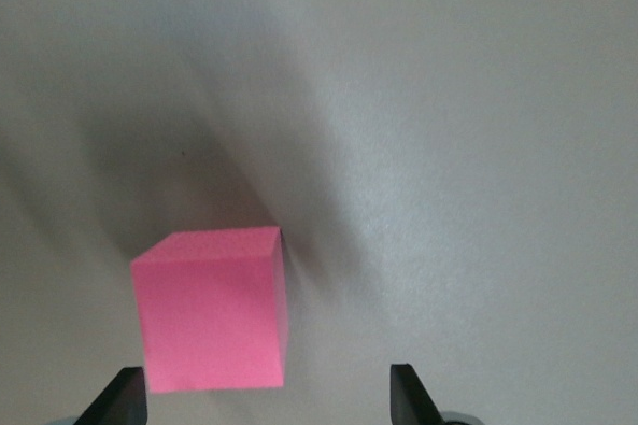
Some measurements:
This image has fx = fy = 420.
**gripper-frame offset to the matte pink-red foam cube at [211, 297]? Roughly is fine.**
left by 24 mm / up by 27 mm / forward by 9 mm

